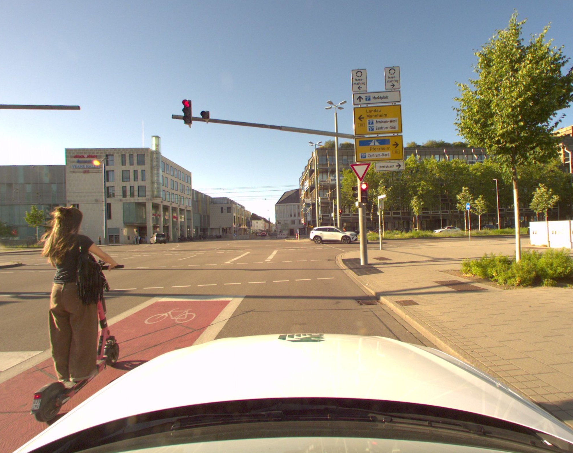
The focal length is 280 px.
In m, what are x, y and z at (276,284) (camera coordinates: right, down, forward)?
(-0.28, 1.61, 7.78)

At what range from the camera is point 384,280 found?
7617 millimetres

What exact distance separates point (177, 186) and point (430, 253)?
75.7 m

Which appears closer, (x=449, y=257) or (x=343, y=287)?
(x=343, y=287)

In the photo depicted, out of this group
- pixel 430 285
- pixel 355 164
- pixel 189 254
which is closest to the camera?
pixel 430 285

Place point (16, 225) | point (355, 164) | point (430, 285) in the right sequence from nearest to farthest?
1. point (430, 285)
2. point (355, 164)
3. point (16, 225)

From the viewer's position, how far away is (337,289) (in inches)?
274

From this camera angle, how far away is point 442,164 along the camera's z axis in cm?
5542

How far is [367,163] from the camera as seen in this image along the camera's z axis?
11124 mm

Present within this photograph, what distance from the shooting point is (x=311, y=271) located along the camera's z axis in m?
9.82

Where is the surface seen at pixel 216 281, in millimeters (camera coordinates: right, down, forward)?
(-2060, 1632, 8344)

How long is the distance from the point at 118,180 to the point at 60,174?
12298 mm

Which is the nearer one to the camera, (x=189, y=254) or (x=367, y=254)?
(x=367, y=254)

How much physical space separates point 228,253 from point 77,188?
60615 mm

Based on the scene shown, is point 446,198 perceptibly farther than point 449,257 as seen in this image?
Yes

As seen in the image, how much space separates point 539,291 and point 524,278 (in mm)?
648

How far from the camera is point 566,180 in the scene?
57.1 m

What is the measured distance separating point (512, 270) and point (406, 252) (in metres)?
8.92

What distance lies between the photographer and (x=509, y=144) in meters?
6.95

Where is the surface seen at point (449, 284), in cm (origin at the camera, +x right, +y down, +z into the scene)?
(387, 137, 646)

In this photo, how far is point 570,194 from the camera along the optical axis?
63.4 m

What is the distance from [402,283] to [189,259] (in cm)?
1161

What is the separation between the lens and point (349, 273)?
9322 millimetres
